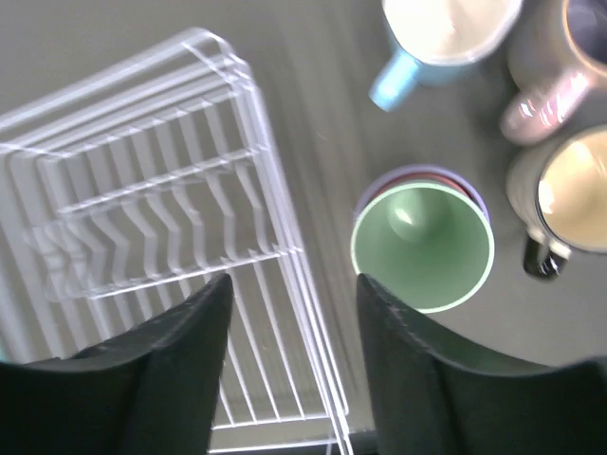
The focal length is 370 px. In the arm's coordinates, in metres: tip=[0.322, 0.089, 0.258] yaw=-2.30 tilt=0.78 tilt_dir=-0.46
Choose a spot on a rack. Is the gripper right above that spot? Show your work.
Rack: at (144, 189)
Going straight down, the gripper lands at: (356, 221)
Offset right in the image ≈ -0.240 m
Offset up in the image ≈ 0.032 m
Image right, in the arm's axes = (cos(yaw), sin(yaw)) = (cos(-2.30), sin(-2.30)) = (-0.666, -0.746)
Image up, in the arm's axes = (-sin(yaw), cos(yaw)) = (0.746, -0.666)
Move = offset right × image right + offset up × image up = -0.240 × (-0.666, -0.746) + 0.032 × (0.746, -0.666) = (0.184, 0.158) m
Target = tip + move = (0.322, 0.089) + (0.184, 0.158) = (0.506, 0.247) m
Length of the move = √(0.184² + 0.158²) = 0.243 m
Lined up (within 0.02 m)? 0.243 ≥ 0.02, so no
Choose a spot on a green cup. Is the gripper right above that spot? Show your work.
Green cup: at (422, 237)
Going straight down, the gripper lands at: (356, 221)
Offset right in the image ≈ 0.065 m
Offset up in the image ≈ -0.011 m
Image right, in the arm's axes = (cos(yaw), sin(yaw)) = (cos(-2.30), sin(-2.30)) = (-0.666, -0.746)
Image up, in the arm's axes = (-sin(yaw), cos(yaw)) = (0.746, -0.666)
Move = offset right × image right + offset up × image up = 0.065 × (-0.666, -0.746) + (-0.011) × (0.746, -0.666) = (-0.051, -0.041) m
Target = tip + move = (0.322, 0.089) + (-0.051, -0.041) = (0.271, 0.048) m
Length of the move = √((-0.051)² + (-0.041)²) = 0.065 m
Lined up (within 0.02 m)? 0.065 ≥ 0.02, so no
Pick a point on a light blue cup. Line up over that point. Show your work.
Light blue cup: at (408, 70)
Going straight down, the gripper lands at: (356, 221)
Offset right in the image ≈ 0.044 m
Offset up in the image ≈ 0.117 m
Image right, in the arm's axes = (cos(yaw), sin(yaw)) = (cos(-2.30), sin(-2.30)) = (-0.666, -0.746)
Image up, in the arm's axes = (-sin(yaw), cos(yaw)) = (0.746, -0.666)
Move = offset right × image right + offset up × image up = 0.044 × (-0.666, -0.746) + 0.117 × (0.746, -0.666) = (0.058, -0.111) m
Target = tip + move = (0.322, 0.089) + (0.058, -0.111) = (0.380, -0.022) m
Length of the move = √(0.058² + (-0.111)²) = 0.125 m
Lined up before moving (within 0.02 m)? 0.125 ≥ 0.02, so no
